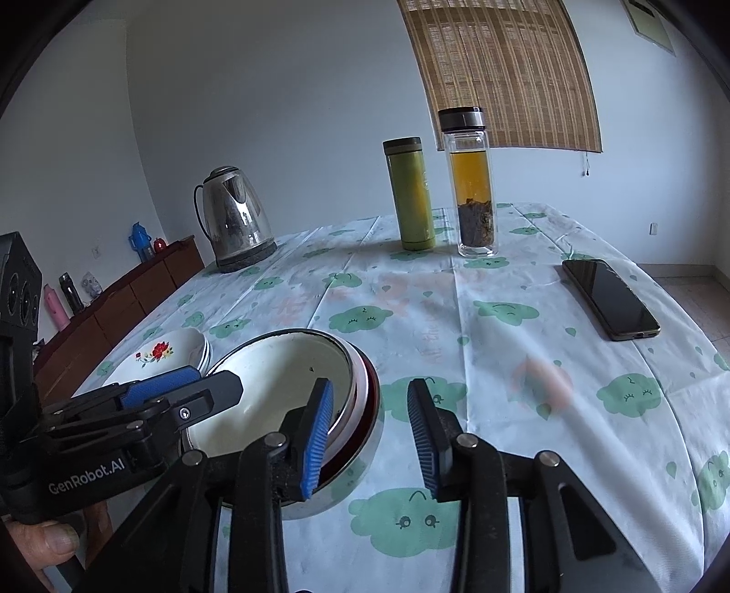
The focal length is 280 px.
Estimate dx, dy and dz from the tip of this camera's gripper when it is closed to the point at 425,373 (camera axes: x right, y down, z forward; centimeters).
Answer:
(4.6, 1.2, 9.1)

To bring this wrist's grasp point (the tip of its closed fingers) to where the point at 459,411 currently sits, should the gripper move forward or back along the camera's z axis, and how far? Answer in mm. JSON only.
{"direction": "forward", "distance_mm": 52}

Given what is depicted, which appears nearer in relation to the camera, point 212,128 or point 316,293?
point 316,293

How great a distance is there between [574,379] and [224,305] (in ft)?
1.599

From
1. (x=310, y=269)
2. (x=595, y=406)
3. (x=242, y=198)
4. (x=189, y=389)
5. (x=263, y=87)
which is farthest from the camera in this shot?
(x=263, y=87)

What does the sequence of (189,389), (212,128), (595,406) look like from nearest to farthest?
(189,389)
(595,406)
(212,128)

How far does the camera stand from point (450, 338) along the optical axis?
9.84 inches

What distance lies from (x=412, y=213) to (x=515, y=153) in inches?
59.26

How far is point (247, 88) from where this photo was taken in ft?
4.427

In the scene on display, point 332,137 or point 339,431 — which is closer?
point 339,431

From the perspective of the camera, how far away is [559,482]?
0.169 feet

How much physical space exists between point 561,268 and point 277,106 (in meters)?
1.941

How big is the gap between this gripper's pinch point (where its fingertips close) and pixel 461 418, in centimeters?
8.5

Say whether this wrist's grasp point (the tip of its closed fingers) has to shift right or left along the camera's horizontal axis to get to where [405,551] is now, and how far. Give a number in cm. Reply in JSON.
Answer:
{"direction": "right", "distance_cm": 1.9}

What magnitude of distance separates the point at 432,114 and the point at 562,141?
867 millimetres

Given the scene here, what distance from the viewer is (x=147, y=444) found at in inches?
2.61

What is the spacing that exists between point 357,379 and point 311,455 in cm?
6.2

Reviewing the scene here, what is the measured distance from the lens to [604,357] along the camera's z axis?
0.177 meters

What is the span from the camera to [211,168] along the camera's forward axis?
1751 mm

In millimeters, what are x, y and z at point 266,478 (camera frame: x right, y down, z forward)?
(-26, 43, 60)

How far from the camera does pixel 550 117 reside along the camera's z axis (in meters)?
1.145

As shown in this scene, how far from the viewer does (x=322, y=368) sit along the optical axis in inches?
6.41

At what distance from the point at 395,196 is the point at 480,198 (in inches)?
5.64

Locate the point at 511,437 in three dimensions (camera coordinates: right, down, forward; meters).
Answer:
(0.093, 0.080, 0.151)

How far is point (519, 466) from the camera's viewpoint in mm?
64

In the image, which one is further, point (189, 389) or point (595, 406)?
point (595, 406)

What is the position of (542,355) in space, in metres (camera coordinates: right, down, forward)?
(0.146, 0.034, 0.201)
